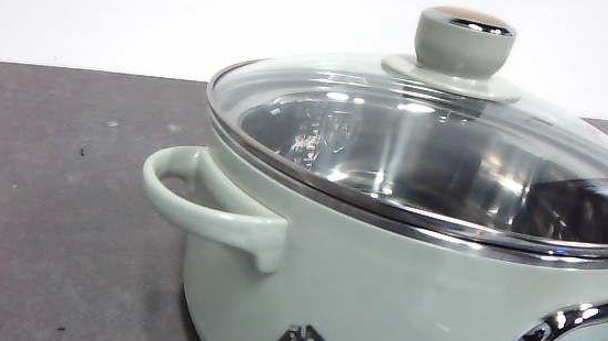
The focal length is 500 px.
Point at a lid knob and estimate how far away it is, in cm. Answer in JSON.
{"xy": [460, 42], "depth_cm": 23.0}
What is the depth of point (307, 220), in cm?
19.4
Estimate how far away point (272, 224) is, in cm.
19.7
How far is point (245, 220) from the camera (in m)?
0.194
